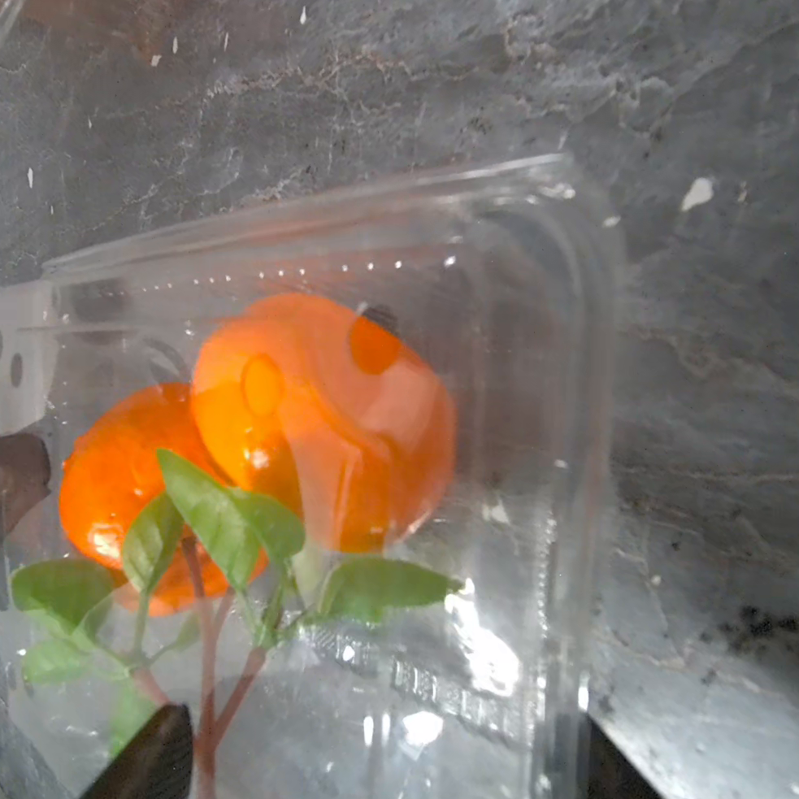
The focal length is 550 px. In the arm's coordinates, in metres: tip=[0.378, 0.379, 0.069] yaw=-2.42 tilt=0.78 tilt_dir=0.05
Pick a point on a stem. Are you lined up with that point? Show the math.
Stem: at (204, 788)
Going straight down, the gripper lands at: (510, 639)
Offset right in the image ≈ -0.018 m
Offset up in the image ≈ -0.003 m
Image right, in the arm's axes = (cos(yaw), sin(yaw)) = (cos(-2.42), sin(-2.42)) = (-0.751, -0.661)
Image up, in the arm's axes = (-sin(yaw), cos(yaw)) = (0.661, -0.751)
Move = offset right · image right + offset up · image up = -0.018 · (-0.751, -0.661) + (-0.003) · (0.661, -0.751) = (0.012, 0.014) m
New position = tip + move = (0.378, 0.379) + (0.012, 0.014) = (0.390, 0.393) m
Distance to move = √(0.012² + 0.014²) = 0.018 m
Lined up (within 0.02 m)? 0.018 < 0.02, so yes
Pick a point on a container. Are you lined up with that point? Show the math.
Container: at (464, 690)
Going straight down, the gripper lands at: (510, 639)
Offset right in the image ≈ -0.012 m
Offset up in the image ≈ -0.016 m
Image right, in the arm's axes = (cos(yaw), sin(yaw)) = (cos(-2.42), sin(-2.42)) = (-0.751, -0.661)
Image up, in the arm's axes = (-sin(yaw), cos(yaw)) = (0.661, -0.751)
Move = offset right · image right + offset up · image up = -0.012 · (-0.751, -0.661) + (-0.016) · (0.661, -0.751) = (-0.002, 0.020) m
New position = tip + move = (0.378, 0.379) + (-0.002, 0.020) = (0.376, 0.399) m
Distance to move = √((-0.002)² + 0.020²) = 0.02010 m
Lined up (within 0.02 m)? 0.02010 ≥ 0.02, so no
